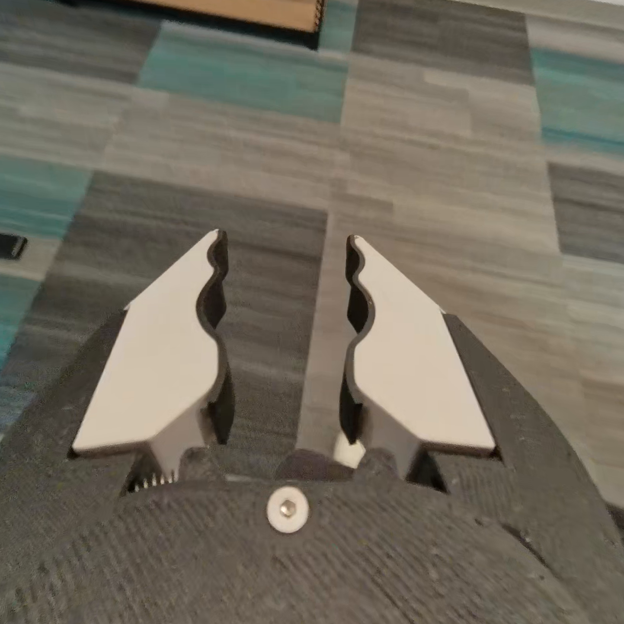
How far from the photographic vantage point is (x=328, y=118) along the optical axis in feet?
4.744

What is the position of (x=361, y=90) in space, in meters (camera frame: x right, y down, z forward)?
(0.226, -1.037, 1.514)

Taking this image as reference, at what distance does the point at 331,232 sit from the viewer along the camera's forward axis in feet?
4.249

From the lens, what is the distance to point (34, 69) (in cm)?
133.0

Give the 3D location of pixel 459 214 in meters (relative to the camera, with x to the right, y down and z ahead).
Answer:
(0.585, -0.402, 1.390)

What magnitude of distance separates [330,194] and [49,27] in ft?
5.081

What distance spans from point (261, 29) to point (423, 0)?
953 millimetres

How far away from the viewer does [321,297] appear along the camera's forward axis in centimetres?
122.1

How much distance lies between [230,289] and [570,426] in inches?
46.85

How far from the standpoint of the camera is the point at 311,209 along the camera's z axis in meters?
1.313

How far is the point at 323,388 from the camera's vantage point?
1139 millimetres

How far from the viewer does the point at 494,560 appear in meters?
0.051

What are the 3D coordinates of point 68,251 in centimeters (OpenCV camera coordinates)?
(-85.3, -21.8, 114.7)

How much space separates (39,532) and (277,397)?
108.6cm

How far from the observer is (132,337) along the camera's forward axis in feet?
0.274

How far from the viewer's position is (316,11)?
137.4 cm

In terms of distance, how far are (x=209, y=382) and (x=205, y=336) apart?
0.014 m
